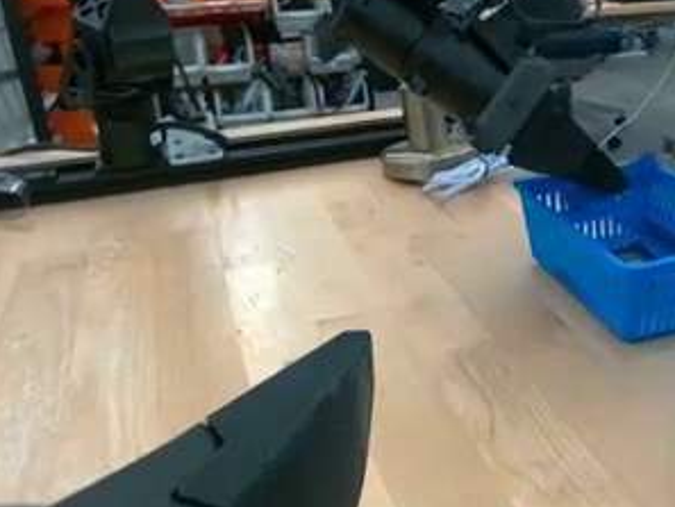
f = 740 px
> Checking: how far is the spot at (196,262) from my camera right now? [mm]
The depth is 575mm.
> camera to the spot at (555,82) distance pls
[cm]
40.8cm from the camera.
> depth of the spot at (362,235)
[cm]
Its depth is about 59.4cm.
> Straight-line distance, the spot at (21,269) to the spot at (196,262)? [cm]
That's roughly 13.1cm.
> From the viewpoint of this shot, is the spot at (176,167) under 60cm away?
no
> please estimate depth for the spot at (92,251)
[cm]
I'd estimate 61.4cm.
